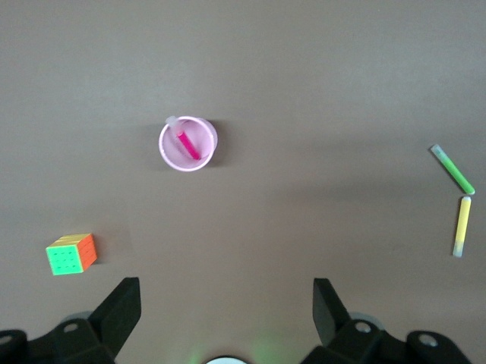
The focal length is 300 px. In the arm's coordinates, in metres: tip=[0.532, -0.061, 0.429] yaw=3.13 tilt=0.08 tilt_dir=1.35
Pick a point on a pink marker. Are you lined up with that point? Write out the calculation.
Pink marker: at (172, 121)
Where the gripper would land: (243, 180)
Offset right in the picture ≈ -0.106 m
Offset up in the picture ≈ 0.113 m
Picture right, in the arm's axes = (cos(yaw), sin(yaw)) = (cos(3.13), sin(3.13)) = (-1.000, 0.012)
Picture up, in the arm's axes = (-sin(yaw), cos(yaw)) = (-0.012, -1.000)
Move = offset right × picture right + offset up × picture up = -0.106 × (-1.000, 0.012) + 0.113 × (-0.012, -1.000) = (0.105, -0.114) m
Target = tip + move = (0.532, -0.061) + (0.105, -0.114) = (0.637, -0.175) m
Length of the move = √(0.105² + (-0.114)²) = 0.155 m
Lined up (within 0.02 m)? 0.155 ≥ 0.02, so no
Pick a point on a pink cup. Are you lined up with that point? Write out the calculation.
Pink cup: at (181, 163)
Where the gripper would land: (243, 180)
Offset right in the picture ≈ -0.109 m
Offset up in the picture ≈ 0.043 m
Picture right, in the arm's axes = (cos(yaw), sin(yaw)) = (cos(3.13), sin(3.13)) = (-1.000, 0.012)
Picture up, in the arm's axes = (-sin(yaw), cos(yaw)) = (-0.012, -1.000)
Move = offset right × picture right + offset up × picture up = -0.109 × (-1.000, 0.012) + 0.043 × (-0.012, -1.000) = (0.108, -0.044) m
Target = tip + move = (0.532, -0.061) + (0.108, -0.044) = (0.640, -0.105) m
Length of the move = √(0.108² + (-0.044)²) = 0.117 m
Lined up (within 0.02 m)? 0.117 ≥ 0.02, so no
